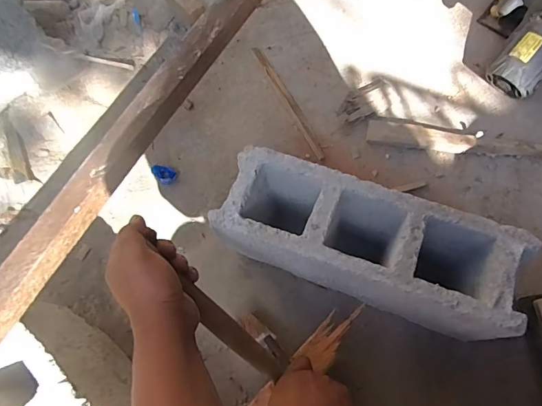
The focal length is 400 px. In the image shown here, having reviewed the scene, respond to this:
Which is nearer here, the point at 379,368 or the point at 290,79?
the point at 379,368

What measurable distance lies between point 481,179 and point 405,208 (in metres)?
0.288

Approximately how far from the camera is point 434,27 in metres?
0.816

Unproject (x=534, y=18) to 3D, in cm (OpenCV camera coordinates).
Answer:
(46.1, -32.4, 66.2)

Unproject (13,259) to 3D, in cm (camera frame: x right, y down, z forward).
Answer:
(-29.2, 6.5, 48.2)

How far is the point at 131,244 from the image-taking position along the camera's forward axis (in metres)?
0.395

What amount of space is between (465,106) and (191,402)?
2.247 feet

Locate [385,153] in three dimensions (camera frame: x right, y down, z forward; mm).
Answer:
(209, -91, 712)

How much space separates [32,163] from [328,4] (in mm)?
661

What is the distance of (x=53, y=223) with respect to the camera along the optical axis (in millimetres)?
499

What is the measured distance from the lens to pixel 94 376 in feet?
1.630

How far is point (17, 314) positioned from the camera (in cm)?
48.4

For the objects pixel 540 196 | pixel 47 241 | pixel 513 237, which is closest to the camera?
pixel 513 237

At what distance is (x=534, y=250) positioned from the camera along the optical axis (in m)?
0.436

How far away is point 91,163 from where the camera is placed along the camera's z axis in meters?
0.537

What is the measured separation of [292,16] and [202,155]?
37.2 cm

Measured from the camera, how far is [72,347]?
0.529 metres

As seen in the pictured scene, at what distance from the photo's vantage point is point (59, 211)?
0.507m

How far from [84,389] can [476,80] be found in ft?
2.646

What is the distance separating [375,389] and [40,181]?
64.8 cm

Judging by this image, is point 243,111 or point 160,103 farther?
point 243,111

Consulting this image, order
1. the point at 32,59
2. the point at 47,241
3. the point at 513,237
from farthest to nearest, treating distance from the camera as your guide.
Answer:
1. the point at 32,59
2. the point at 47,241
3. the point at 513,237

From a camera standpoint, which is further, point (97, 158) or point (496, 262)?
point (97, 158)
